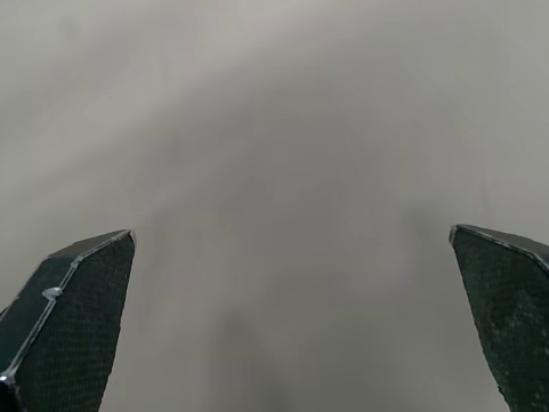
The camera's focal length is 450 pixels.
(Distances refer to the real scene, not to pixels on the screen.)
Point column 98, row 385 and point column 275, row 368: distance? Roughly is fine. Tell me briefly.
approx 5 centimetres
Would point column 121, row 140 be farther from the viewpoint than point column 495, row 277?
Yes.
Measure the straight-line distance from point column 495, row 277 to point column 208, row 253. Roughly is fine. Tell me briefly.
Around 7 centimetres.
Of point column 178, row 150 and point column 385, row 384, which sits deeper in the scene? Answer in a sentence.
Point column 178, row 150 is the more distant one.
